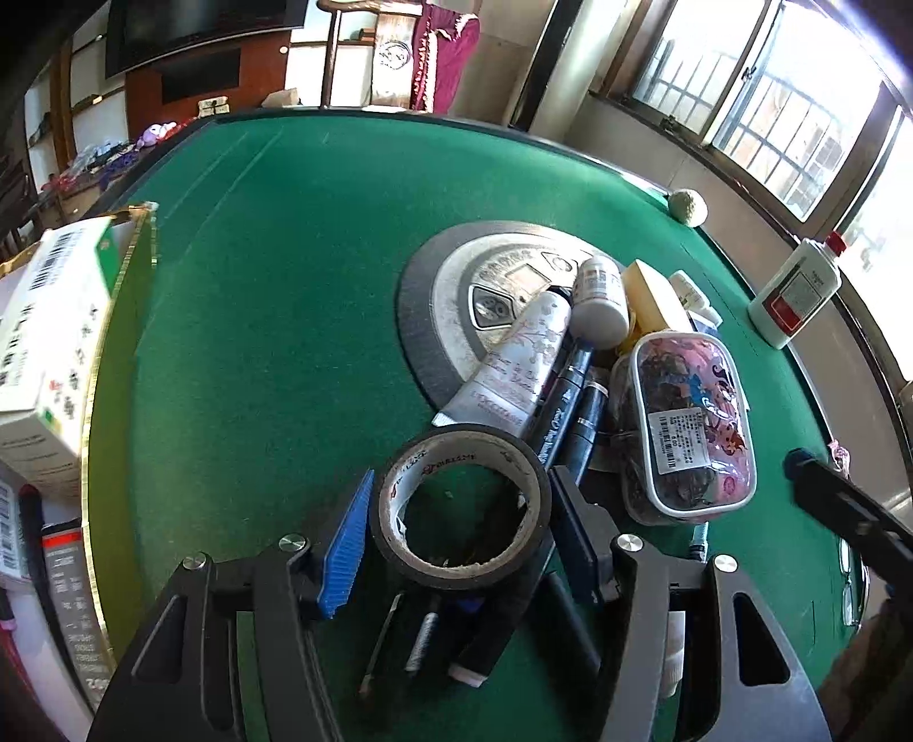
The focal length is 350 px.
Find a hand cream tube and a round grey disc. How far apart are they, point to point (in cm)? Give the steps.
Hand cream tube: pixel (520, 360), depth ≈ 16.9 cm
Round grey disc: pixel (451, 286), depth ≈ 20.1 cm
Offset across the image ≈ 5.8 cm
Depth offset = 20.1 − 16.9 = 3.2 cm
Total distance = √(offset across the image² + depth offset²) = √(5.8² + 3.2²) = 6.6 cm
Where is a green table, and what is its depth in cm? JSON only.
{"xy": [274, 343], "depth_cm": 15.2}
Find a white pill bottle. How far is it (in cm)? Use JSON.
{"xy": [597, 297], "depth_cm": 18.0}
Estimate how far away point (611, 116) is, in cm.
120.0
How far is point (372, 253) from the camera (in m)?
0.20
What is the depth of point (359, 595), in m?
0.11
